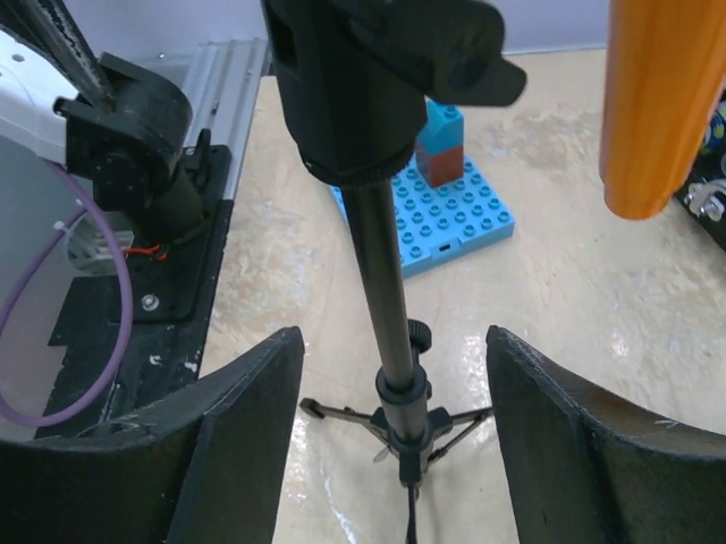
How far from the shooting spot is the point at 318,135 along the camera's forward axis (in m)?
0.080

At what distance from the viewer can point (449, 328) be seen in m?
0.377

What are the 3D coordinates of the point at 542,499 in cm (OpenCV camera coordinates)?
(3.6, 4.5, 9.5)

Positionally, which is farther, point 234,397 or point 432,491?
point 432,491

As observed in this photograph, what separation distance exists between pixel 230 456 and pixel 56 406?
0.362m

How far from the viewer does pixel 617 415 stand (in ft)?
0.256

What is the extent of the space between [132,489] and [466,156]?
427mm

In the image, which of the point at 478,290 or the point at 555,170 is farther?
the point at 555,170

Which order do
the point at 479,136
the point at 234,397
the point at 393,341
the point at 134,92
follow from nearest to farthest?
the point at 234,397 < the point at 393,341 < the point at 134,92 < the point at 479,136

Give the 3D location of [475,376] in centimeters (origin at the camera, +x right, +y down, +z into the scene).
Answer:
(8.2, 7.6, 35.2)

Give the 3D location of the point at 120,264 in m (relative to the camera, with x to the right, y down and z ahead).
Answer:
(-0.174, -0.005, 0.366)

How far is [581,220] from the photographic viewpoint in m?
0.416

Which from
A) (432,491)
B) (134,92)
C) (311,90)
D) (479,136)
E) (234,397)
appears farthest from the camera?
(479,136)

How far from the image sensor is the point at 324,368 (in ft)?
1.226

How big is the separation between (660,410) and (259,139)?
44.1 cm

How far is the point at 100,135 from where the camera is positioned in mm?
337

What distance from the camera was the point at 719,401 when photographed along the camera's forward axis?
31.7 centimetres

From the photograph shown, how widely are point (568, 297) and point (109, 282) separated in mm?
385

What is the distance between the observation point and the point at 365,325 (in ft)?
1.278

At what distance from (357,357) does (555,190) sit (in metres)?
0.234

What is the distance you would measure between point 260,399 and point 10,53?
0.339 metres

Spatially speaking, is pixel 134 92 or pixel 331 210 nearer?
pixel 134 92

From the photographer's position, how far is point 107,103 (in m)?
0.176
